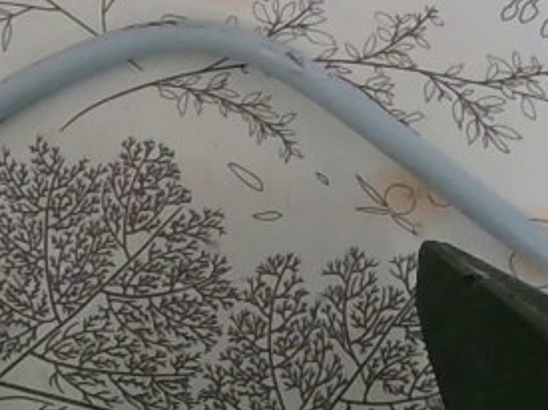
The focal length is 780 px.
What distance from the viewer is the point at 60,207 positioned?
6.56 inches

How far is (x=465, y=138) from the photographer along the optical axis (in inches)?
7.03

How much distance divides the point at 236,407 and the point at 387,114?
0.071 m

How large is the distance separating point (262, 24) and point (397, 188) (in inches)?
1.88

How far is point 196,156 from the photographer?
0.172 meters

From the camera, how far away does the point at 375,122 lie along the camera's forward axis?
0.177m

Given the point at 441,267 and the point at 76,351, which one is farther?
the point at 76,351

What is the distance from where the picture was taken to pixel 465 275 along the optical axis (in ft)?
0.418

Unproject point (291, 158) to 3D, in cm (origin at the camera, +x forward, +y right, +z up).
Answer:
(17.4, 0.4, 1.0)

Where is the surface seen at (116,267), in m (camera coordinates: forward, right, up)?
(0.166, -0.034, -0.013)

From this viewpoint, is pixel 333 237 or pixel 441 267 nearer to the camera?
pixel 441 267

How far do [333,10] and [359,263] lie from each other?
5.8 centimetres

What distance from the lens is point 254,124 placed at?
174 millimetres

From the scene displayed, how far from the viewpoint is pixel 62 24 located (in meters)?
0.174

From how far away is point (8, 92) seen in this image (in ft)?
0.553

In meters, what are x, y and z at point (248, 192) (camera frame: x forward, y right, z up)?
(0.171, -0.006, 0.003)

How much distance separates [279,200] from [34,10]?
0.071m

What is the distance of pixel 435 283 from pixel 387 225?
1.29 inches

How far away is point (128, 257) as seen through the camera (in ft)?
0.546

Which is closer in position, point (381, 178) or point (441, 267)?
point (441, 267)

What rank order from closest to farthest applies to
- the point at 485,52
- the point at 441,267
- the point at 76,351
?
the point at 441,267, the point at 76,351, the point at 485,52

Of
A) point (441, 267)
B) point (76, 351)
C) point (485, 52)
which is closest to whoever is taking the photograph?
point (441, 267)

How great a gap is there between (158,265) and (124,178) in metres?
0.021
